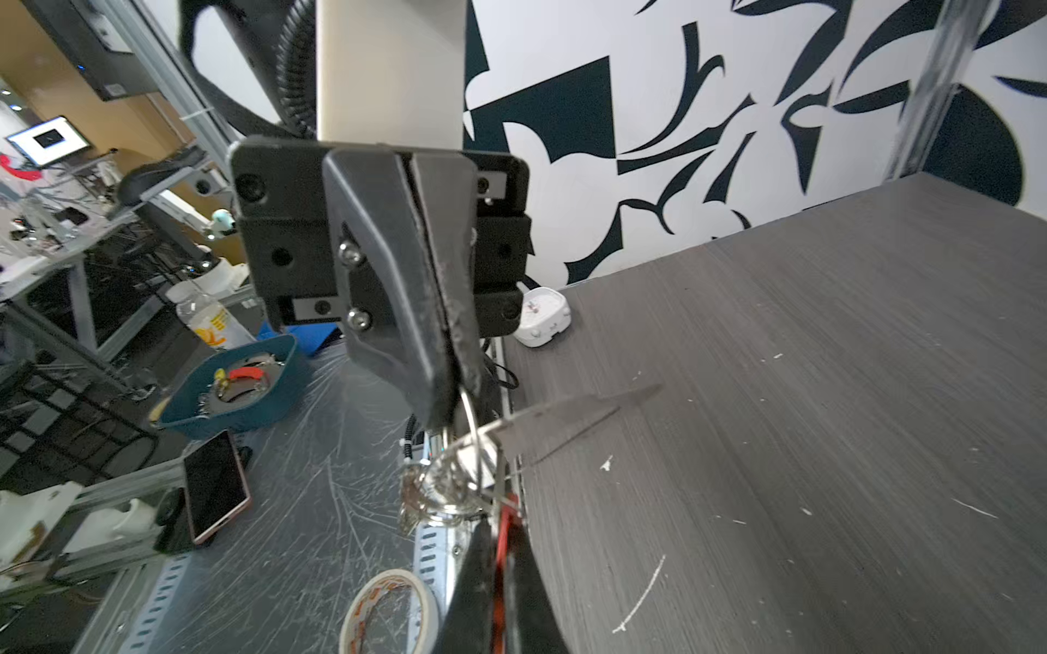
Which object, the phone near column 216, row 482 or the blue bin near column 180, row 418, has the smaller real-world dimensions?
phone
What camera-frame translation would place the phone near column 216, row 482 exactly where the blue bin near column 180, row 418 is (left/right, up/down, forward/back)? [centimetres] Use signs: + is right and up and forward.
-14.9, 6.3, 11.1
